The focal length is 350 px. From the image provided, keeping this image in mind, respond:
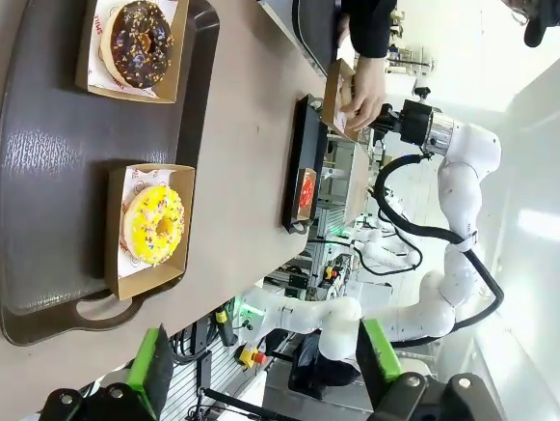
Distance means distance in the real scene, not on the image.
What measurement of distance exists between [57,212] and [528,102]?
14.018 feet

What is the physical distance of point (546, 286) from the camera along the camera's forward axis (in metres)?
2.35

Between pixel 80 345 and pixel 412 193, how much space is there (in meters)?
4.86

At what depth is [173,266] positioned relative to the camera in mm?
446

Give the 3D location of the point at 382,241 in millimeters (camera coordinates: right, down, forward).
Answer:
(866, 263, 2864)

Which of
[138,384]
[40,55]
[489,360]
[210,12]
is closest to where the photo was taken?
[138,384]

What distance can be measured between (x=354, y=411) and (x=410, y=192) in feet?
10.21

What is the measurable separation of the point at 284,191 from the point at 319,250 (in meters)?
1.81

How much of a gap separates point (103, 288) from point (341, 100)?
1.724 ft

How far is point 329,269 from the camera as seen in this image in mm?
2868

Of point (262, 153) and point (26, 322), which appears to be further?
point (262, 153)

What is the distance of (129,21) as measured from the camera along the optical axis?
275 millimetres

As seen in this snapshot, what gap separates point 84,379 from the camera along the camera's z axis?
1.086 feet

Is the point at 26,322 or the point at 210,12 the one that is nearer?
the point at 26,322

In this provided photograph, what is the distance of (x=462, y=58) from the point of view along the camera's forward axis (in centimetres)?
389.8

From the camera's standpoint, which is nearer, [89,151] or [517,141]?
[89,151]

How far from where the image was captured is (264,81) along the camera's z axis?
26.74 inches

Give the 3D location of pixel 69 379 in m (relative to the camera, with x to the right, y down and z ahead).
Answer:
(-0.235, 0.189, 0.308)

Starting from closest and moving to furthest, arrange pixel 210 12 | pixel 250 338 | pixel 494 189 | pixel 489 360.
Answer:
1. pixel 210 12
2. pixel 250 338
3. pixel 489 360
4. pixel 494 189

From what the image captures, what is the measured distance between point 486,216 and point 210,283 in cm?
442.0

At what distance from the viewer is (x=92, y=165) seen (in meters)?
0.32

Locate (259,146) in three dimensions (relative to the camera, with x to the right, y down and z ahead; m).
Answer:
(-0.042, -0.133, 0.715)

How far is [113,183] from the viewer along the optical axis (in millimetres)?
327
